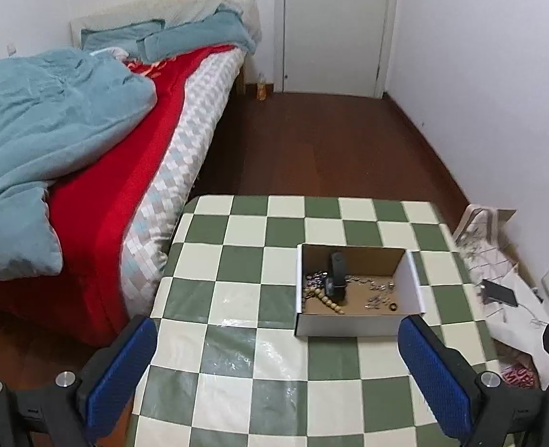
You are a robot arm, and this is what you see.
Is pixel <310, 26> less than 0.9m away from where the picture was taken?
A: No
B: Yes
A: No

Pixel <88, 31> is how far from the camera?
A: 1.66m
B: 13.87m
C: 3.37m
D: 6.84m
A: 1.66m

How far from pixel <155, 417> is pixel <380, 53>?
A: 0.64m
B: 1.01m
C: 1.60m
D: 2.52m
D: 2.52m

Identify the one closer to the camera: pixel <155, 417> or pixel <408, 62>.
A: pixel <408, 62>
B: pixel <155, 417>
B: pixel <155, 417>

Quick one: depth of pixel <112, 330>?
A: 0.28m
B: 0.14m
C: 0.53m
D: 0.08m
C: 0.53m

